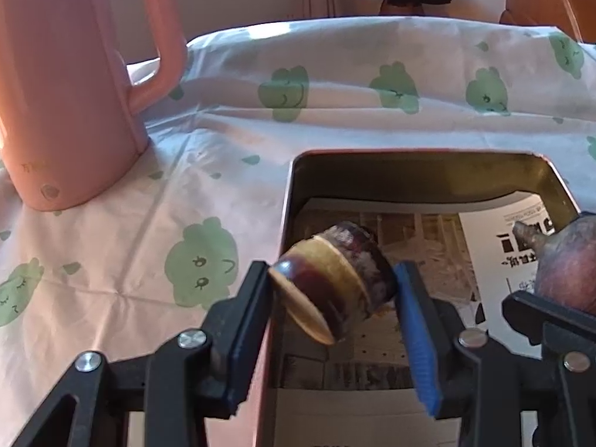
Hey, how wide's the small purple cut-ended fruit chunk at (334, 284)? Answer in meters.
Around 0.034 m across.
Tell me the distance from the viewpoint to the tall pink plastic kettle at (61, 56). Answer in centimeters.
18.6 cm or so.
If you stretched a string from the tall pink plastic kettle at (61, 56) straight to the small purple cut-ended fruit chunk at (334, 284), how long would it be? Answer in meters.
Looks like 0.239 m.
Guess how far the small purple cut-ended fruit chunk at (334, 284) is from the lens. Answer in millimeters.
Around 97 mm.
